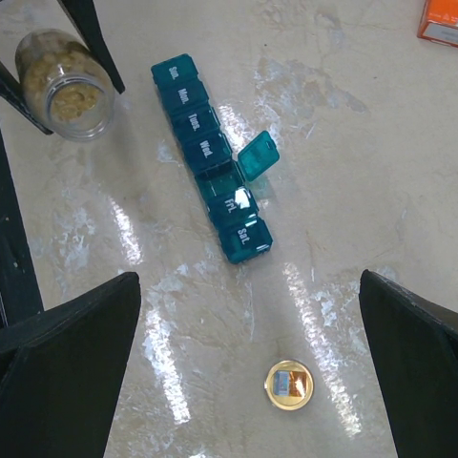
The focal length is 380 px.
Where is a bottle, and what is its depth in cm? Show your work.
Pixel: (68, 90)
Edge pixels: (24, 38), (101, 132)
Span in pixels = √((101 - 24)² + (132 - 38)²) = 122 px
Actual span ≈ 7.4 cm
Depth = focal length × actual span / span in pixels = 380 × 7.4 / 122 = 23.0 cm
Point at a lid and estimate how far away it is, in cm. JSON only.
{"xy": [257, 157], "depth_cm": 31.0}
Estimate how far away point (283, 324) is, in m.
0.313
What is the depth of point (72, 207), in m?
0.339
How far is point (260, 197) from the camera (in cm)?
33.9
